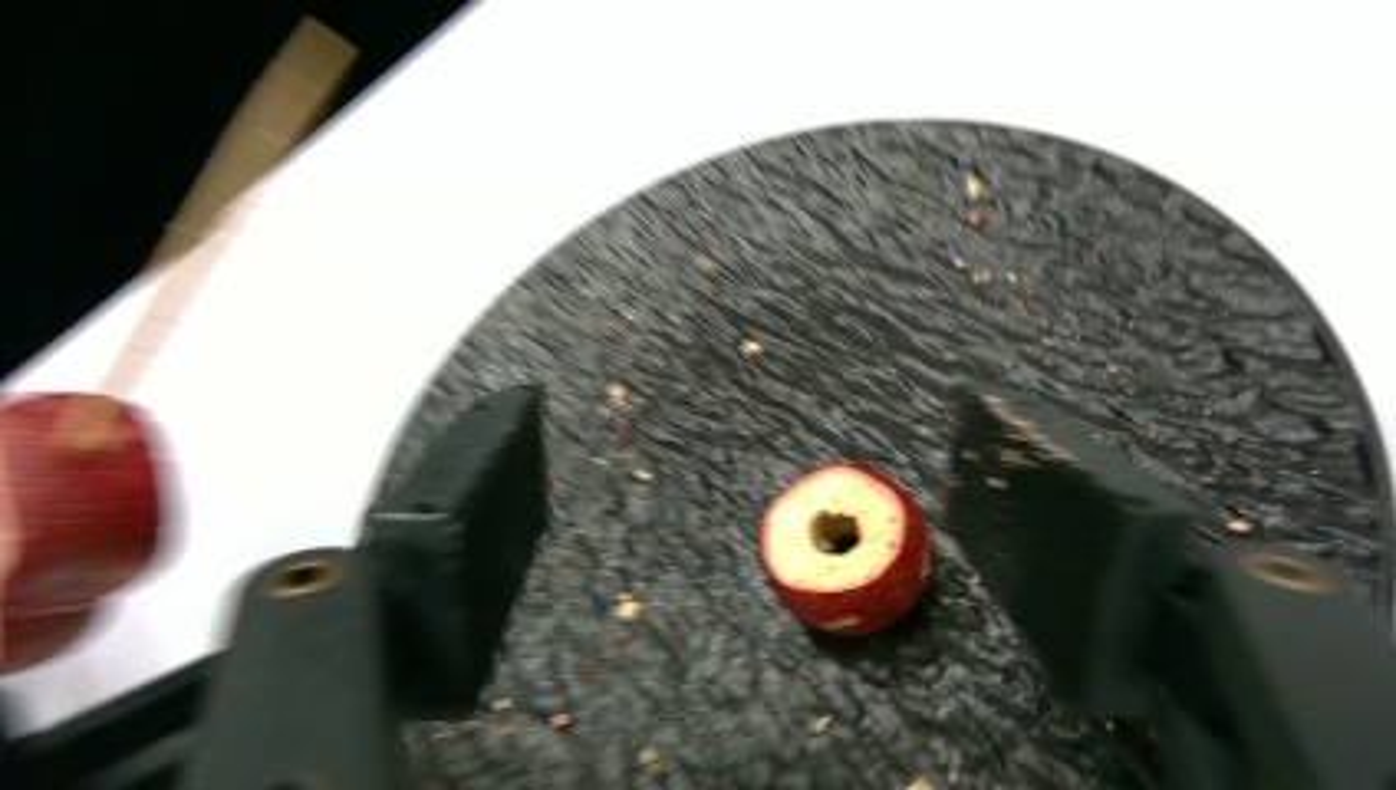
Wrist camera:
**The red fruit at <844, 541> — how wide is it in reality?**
Around 30mm

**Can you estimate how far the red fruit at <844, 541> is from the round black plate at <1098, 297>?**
Around 76mm

